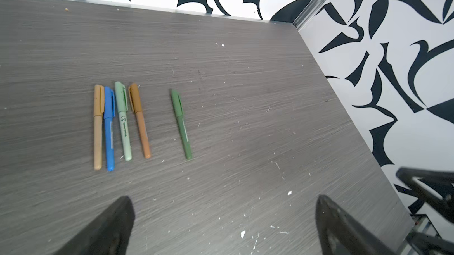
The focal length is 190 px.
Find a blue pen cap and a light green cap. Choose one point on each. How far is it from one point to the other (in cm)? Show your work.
Blue pen cap: at (109, 113), depth ≈ 32.2 cm
Light green cap: at (118, 86), depth ≈ 34.8 cm
Offset across the image ≈ 4.5 cm
Depth offset = 34.8 − 32.2 = 2.6 cm
Straight-line distance = √(offset across the image² + depth offset²) = √(4.5² + 2.6²) = 5.2 cm
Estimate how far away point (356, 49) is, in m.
0.658
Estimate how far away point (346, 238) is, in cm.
7.2
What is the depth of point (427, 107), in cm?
52.3
